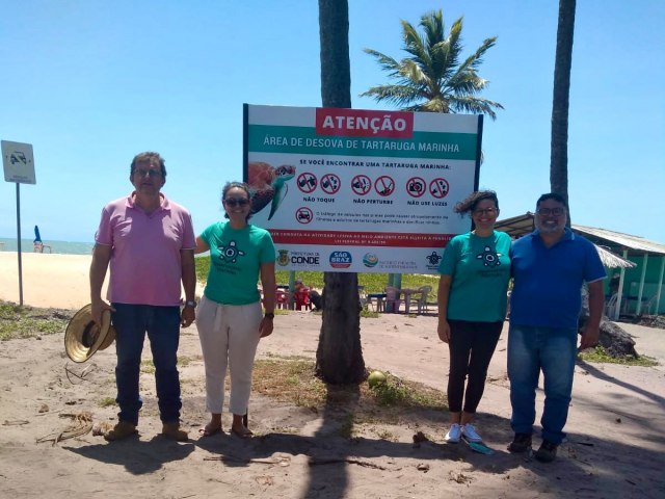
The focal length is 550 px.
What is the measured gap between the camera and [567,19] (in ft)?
30.6

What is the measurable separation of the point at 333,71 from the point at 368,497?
401 cm

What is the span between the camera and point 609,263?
16125 mm

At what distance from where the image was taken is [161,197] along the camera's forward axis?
413cm

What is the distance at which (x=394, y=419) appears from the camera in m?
4.98

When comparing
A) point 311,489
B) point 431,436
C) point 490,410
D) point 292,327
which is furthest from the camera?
point 292,327

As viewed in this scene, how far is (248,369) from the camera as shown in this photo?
13.9 feet

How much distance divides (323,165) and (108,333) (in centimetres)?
234

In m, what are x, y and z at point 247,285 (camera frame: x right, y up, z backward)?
(-0.63, -0.27, -4.12)

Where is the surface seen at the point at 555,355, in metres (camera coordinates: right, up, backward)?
(1.62, -0.77, -4.02)

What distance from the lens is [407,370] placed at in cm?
734

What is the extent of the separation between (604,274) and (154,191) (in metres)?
3.28

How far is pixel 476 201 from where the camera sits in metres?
4.24

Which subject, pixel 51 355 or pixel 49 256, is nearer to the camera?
pixel 51 355

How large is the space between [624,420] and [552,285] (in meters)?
2.82

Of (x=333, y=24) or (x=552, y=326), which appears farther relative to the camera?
(x=333, y=24)

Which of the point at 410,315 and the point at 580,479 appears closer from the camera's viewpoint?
the point at 580,479

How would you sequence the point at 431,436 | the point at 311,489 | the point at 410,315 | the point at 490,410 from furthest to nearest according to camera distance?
the point at 410,315 → the point at 490,410 → the point at 431,436 → the point at 311,489

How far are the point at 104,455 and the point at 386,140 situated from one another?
136 inches

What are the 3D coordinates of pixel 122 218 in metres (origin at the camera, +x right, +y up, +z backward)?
(-1.50, 0.22, -3.94)

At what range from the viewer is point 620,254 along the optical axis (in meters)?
20.1

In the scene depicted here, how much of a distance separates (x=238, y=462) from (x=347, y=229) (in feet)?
7.48

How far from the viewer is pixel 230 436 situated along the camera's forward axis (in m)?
4.32
